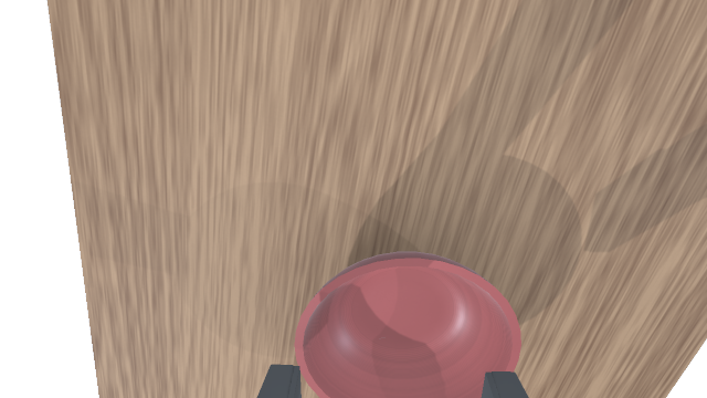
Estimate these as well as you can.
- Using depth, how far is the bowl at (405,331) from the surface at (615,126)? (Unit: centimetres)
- approximately 10.7 centimetres
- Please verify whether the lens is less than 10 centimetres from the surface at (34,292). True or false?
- false
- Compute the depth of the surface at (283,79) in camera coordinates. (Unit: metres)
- approximately 0.143 metres
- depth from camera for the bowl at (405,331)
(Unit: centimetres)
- approximately 18.2 centimetres
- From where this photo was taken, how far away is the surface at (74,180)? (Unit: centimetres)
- approximately 16.1 centimetres
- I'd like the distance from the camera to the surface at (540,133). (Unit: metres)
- approximately 0.148 metres
